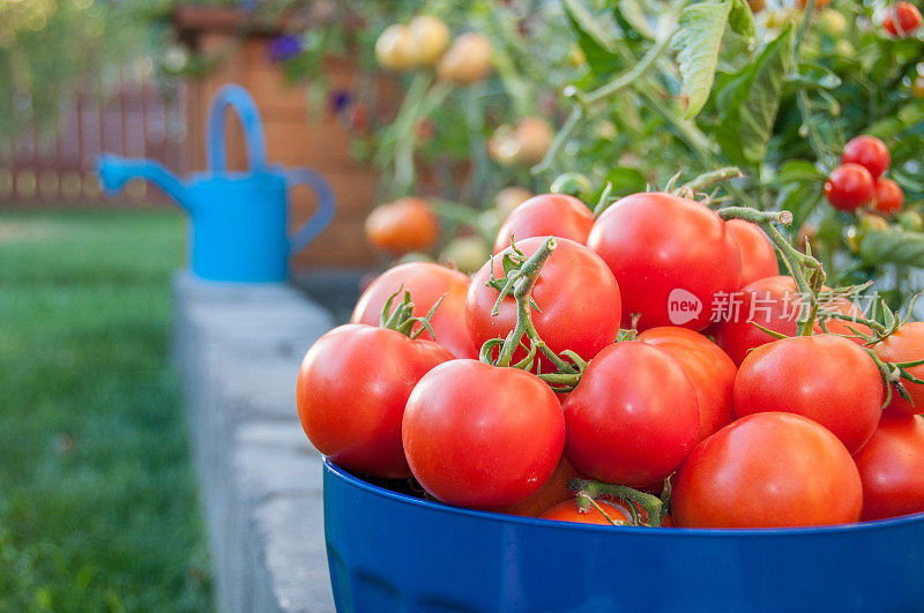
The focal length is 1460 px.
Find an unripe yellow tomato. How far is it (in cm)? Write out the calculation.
Position in the image: (466, 60)
Edges: (441, 79), (490, 40)
Size in the image = sqrt((490 - 441)**2 + (79 - 40)**2) = 63 px
True size ~ 6.0 cm
Distance = focal length * true size / size in the image = 1460 * 6.0 / 63 = 139.0 cm
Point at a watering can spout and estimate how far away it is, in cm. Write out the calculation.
Position in the image: (139, 171)
Edges: (97, 165), (186, 189)
Size in the image = sqrt((186 - 97)**2 + (189 - 165)**2) = 92 px
True size ~ 10.9 cm
Distance = focal length * true size / size in the image = 1460 * 10.9 / 92 = 173.0 cm
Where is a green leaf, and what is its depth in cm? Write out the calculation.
Position in the image: (754, 102)
Edges: (731, 159), (787, 27)
Size in the image = sqrt((787 - 731)**2 + (159 - 27)**2) = 143 px
True size ~ 8.7 cm
Distance = focal length * true size / size in the image = 1460 * 8.7 / 143 = 88.8 cm
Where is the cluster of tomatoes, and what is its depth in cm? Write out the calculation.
Position in the image: (434, 50)
Edges: (377, 39), (490, 60)
Size in the image = sqrt((490 - 377)**2 + (60 - 39)**2) = 115 px
True size ~ 11.2 cm
Distance = focal length * true size / size in the image = 1460 * 11.2 / 115 = 142.2 cm
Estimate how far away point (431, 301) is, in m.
0.786
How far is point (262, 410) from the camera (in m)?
1.139
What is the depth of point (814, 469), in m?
0.709
